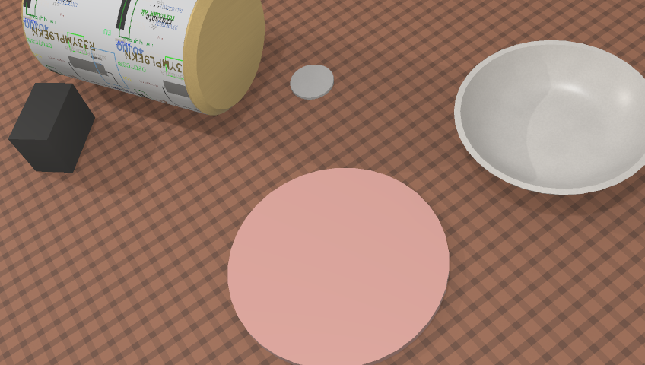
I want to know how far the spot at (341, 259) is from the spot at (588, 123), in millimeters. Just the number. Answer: 139
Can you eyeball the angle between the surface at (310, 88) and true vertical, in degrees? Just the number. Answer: 90
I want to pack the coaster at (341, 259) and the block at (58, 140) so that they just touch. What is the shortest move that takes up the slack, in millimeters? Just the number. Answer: 107
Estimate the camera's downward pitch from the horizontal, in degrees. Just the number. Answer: 55
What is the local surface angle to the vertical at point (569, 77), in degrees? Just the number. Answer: 50
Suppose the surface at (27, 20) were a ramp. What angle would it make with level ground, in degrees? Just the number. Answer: 57
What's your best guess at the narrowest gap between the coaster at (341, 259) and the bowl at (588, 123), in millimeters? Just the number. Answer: 30
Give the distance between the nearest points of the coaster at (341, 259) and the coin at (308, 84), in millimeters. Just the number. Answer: 51
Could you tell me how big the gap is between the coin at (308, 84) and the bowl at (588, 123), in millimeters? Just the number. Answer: 73
